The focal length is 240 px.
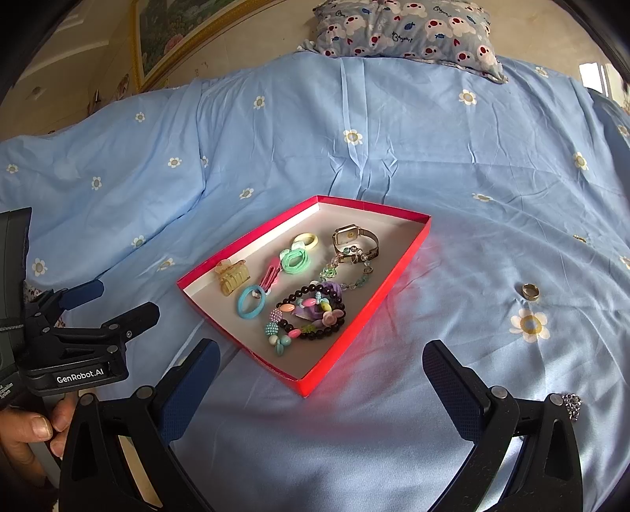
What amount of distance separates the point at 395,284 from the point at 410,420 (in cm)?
14.9

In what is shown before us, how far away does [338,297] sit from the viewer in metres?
0.23

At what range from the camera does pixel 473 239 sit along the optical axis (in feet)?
0.93

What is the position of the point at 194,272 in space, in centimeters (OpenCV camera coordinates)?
(-16.0, 0.3, 28.0)

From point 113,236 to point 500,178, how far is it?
95.8 centimetres

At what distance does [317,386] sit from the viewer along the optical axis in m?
0.17

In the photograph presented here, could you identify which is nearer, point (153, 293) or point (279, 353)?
point (279, 353)

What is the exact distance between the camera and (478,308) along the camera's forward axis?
19.3 cm

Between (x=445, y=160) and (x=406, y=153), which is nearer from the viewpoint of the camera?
(x=445, y=160)

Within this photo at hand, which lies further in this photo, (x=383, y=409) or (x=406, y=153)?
(x=406, y=153)

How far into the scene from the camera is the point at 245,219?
502mm

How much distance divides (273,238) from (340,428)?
0.29 metres

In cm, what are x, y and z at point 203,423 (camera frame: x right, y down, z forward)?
(-9.1, 11.9, 14.4)

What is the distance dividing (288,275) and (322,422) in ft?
0.60

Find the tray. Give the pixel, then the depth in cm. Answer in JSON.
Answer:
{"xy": [355, 330], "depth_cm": 19.4}

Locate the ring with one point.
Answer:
[529, 292]

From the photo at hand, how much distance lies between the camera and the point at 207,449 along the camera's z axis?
12.5 centimetres

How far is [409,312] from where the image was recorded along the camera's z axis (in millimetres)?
209

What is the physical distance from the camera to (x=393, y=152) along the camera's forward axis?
0.50 meters
